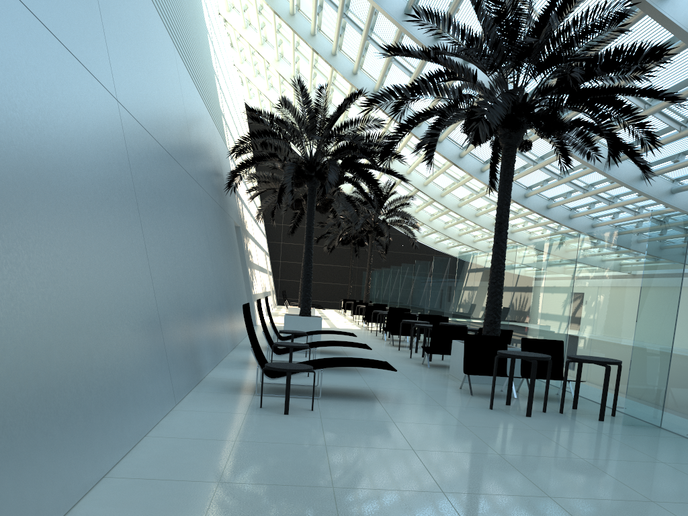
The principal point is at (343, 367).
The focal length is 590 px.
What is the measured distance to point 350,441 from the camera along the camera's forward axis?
5619 mm

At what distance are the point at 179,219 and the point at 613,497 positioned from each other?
22.5ft

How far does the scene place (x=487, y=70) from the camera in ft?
31.5

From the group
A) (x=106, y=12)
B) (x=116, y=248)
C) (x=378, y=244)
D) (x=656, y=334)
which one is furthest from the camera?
(x=378, y=244)

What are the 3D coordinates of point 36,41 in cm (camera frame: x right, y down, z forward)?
(-218, -231, 415)

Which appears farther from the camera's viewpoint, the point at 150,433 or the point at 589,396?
the point at 589,396

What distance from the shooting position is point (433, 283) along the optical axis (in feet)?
60.1

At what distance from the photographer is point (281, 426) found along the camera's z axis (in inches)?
235

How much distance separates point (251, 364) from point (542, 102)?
7.41 meters

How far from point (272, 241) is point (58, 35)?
35569 millimetres

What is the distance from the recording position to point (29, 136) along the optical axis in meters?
3.77

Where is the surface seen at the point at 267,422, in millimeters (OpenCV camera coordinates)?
(-801, 583, 6100)

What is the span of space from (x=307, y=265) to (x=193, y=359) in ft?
26.9

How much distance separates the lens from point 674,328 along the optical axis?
7.22 m

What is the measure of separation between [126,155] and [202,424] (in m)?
2.93

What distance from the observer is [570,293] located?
997 cm

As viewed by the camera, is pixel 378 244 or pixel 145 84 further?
pixel 378 244

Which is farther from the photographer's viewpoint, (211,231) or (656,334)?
(211,231)

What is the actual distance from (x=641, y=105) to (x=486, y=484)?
1178 centimetres

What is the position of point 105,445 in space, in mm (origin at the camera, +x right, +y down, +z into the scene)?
(-1731, 571, 4246)

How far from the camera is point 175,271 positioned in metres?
7.72

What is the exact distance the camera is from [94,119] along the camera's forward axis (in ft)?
17.1

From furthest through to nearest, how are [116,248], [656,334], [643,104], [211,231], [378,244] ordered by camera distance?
1. [378,244]
2. [643,104]
3. [211,231]
4. [656,334]
5. [116,248]
